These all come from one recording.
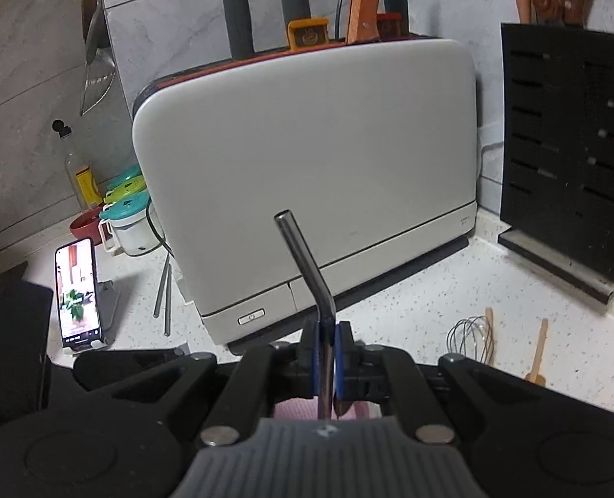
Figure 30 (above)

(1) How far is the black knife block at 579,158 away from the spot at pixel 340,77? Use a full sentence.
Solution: The straight-line distance between the black knife block at 579,158 and the spot at pixel 340,77 is 0.229 m.
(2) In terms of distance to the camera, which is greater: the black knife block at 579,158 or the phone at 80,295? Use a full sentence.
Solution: Of the black knife block at 579,158 and the phone at 80,295, the one farther from the camera is the phone.
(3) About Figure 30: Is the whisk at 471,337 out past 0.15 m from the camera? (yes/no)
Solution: Yes
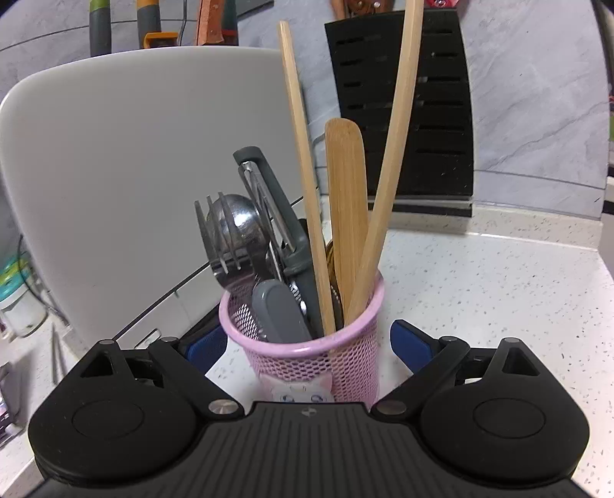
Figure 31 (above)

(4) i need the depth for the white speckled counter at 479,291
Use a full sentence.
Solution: The white speckled counter at 479,291 sits 0.251 m from the camera.
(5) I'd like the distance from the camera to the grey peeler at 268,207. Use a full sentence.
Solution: The depth of the grey peeler at 268,207 is 0.153 m.
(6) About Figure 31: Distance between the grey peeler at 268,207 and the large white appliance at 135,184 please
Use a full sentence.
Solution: Going straight from the grey peeler at 268,207 to the large white appliance at 135,184 covers 0.118 m.
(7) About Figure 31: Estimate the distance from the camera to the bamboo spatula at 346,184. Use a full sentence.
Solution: The depth at the bamboo spatula at 346,184 is 0.139 m.
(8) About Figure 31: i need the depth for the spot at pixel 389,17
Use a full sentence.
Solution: From where the picture was taken, the spot at pixel 389,17 is about 0.226 m away.
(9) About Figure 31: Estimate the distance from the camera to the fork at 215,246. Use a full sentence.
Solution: Relative to the camera, the fork at 215,246 sits at a depth of 0.139 m.
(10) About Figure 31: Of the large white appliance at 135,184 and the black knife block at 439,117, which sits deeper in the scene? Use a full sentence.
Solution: Of the large white appliance at 135,184 and the black knife block at 439,117, the more distant from the viewpoint is the black knife block.
